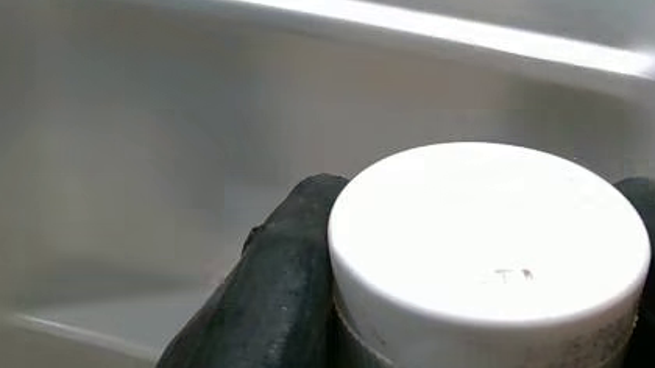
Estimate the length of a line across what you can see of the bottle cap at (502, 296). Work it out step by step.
True size ≈ 3.1 cm
Edges: (337, 296), (638, 296)
Size in pixels = 638 − 337 = 301 px
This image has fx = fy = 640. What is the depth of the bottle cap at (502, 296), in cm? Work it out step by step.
Depth = focal length × true size ÷ size in pixels = 640 × 3.1 ÷ 301 = 6.6 cm
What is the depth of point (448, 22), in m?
0.247
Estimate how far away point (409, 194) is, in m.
0.076
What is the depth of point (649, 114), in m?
0.247
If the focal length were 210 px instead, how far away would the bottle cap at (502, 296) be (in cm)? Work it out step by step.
Depth = focal length × true size ÷ size in pixels = 210 × 3.1 ÷ 301 = 2.2 cm
